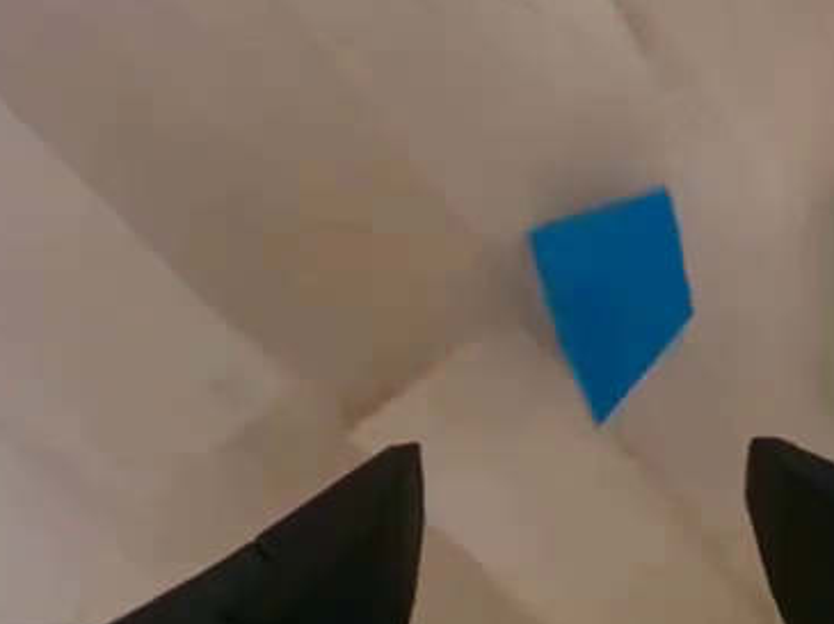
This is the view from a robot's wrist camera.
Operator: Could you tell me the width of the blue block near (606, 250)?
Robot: 2.9 centimeters
